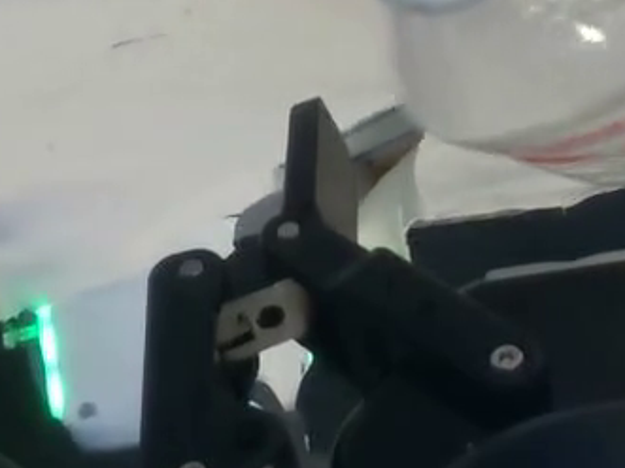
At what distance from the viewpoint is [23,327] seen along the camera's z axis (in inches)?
24.02

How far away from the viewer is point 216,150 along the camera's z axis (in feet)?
1.594

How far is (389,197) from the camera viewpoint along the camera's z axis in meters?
0.559

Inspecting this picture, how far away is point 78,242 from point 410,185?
15.3 centimetres

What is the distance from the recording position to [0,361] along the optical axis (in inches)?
27.21

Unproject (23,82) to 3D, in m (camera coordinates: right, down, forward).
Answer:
(-0.084, -0.045, 0.347)

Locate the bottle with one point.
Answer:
(584,23)

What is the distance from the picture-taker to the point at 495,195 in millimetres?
838

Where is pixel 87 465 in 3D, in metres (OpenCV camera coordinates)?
(-0.113, 0.117, 0.591)

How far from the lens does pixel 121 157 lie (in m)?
0.468

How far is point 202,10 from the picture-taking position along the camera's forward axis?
307 millimetres

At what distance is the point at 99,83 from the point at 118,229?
6.81 inches

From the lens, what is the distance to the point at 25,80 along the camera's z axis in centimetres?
34.5
